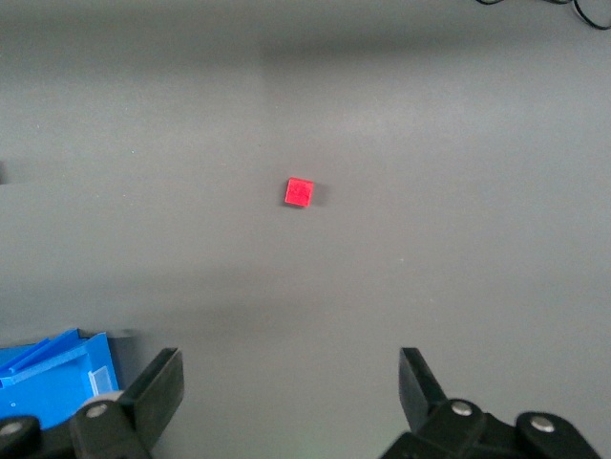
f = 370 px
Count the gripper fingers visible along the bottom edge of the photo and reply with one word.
Two

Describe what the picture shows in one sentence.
A small red cube sits on a plain grey surface, with two black gripper fingers at the bottom, a blue object at the lower left and a black cable at the top right.

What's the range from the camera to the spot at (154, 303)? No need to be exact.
613 millimeters

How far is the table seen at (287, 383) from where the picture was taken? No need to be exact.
639 millimeters

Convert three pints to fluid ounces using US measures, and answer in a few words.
48 fluid ounces

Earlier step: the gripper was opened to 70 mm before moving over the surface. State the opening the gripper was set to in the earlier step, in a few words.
70 mm

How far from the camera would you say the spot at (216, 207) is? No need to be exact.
582 millimeters

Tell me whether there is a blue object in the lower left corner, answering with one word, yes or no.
Yes

